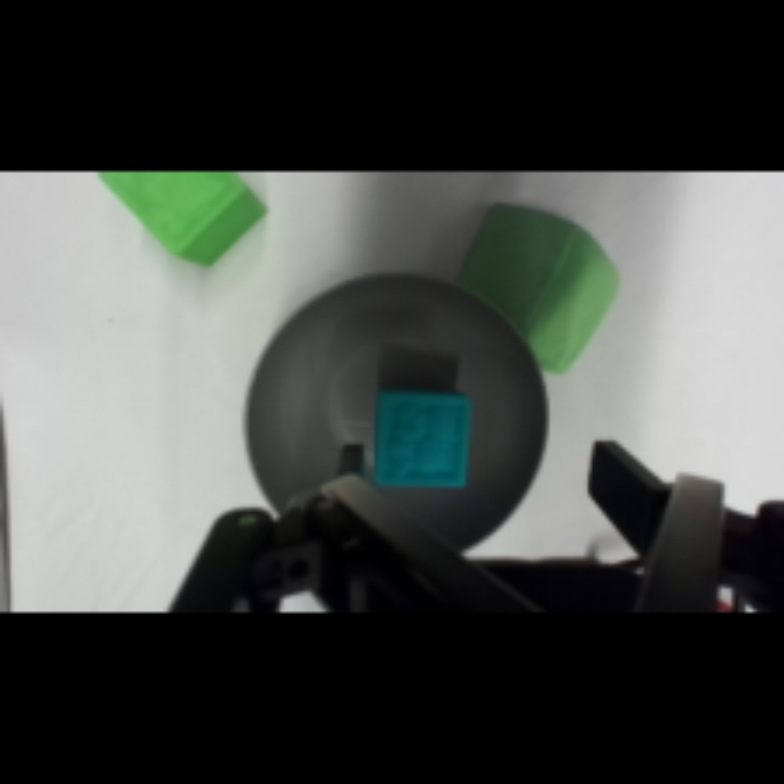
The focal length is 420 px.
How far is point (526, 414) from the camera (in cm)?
26.3
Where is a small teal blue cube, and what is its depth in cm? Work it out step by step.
Position in the image: (421, 439)
Edges: (376, 439), (467, 439)
Apparent size = 467 - 376 = 91 px
Physical size: about 5.4 cm
Distance = focal length * physical size / apparent size = 420 * 5.4 / 91 = 24.9 cm
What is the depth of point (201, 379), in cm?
29.4
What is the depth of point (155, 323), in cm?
28.7
